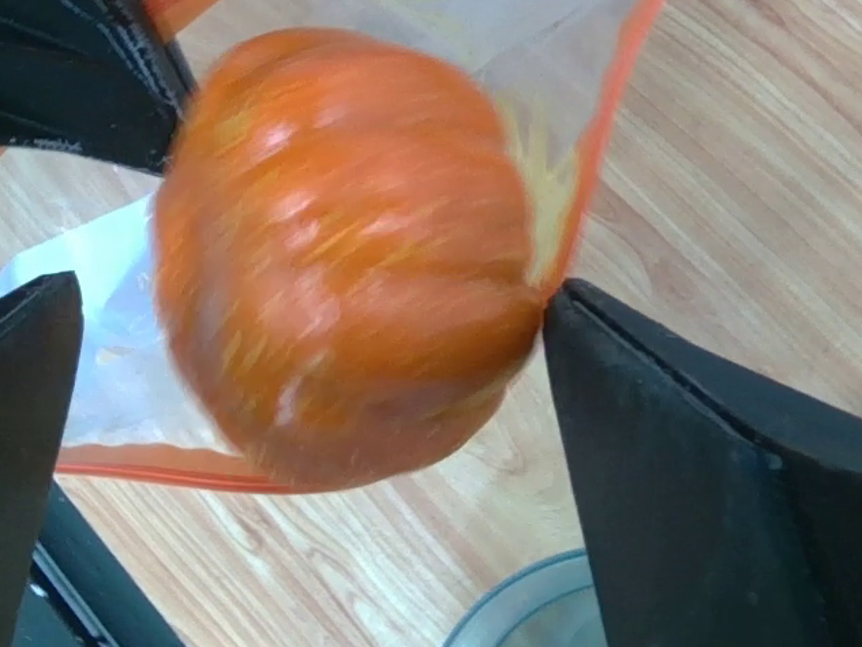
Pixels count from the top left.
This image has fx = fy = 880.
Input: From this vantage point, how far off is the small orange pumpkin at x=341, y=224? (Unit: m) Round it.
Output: 0.13 metres
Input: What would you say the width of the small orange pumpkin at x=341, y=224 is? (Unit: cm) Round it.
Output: 6 centimetres
